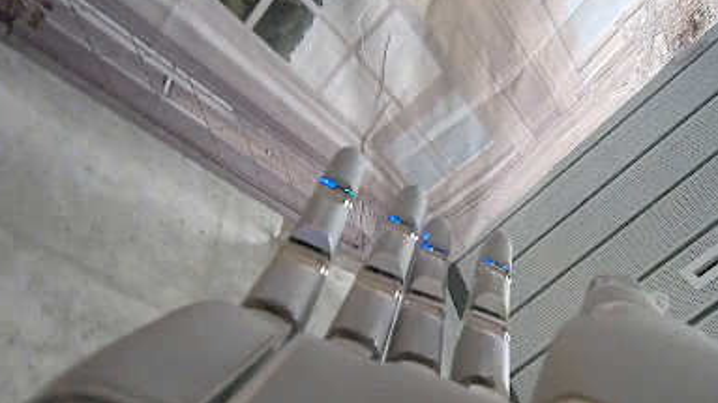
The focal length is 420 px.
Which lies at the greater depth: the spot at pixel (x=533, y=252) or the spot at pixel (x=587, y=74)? spot at pixel (x=533, y=252)
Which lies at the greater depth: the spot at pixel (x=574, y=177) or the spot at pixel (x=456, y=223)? spot at pixel (x=574, y=177)
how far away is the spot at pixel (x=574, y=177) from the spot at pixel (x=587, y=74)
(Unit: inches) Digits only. 42.7
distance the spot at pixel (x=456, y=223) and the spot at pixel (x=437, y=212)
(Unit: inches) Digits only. 1.8
